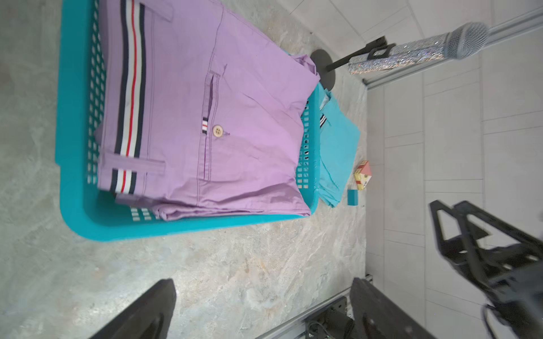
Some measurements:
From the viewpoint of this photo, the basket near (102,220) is 17.3 cm away.
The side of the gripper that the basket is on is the left.
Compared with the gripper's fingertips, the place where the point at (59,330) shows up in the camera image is lower.
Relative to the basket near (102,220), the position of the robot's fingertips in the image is lower.
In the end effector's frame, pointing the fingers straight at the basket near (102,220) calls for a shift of 15.1 cm to the left and 2.8 cm down.
